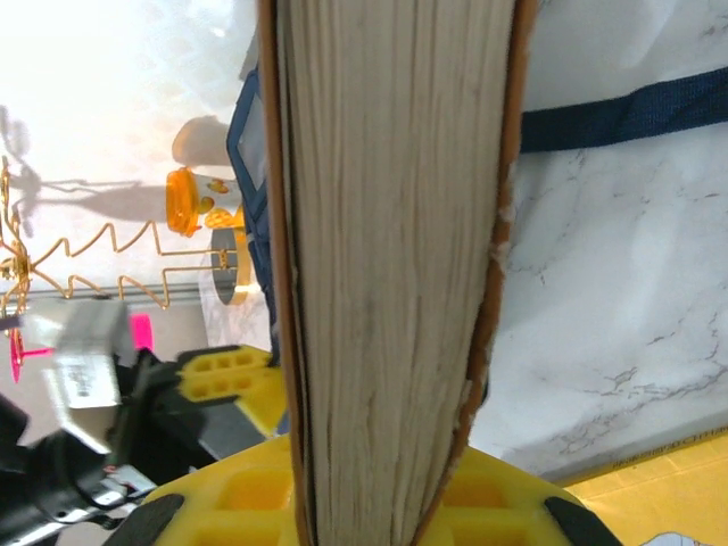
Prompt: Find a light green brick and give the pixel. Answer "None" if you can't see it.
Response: None

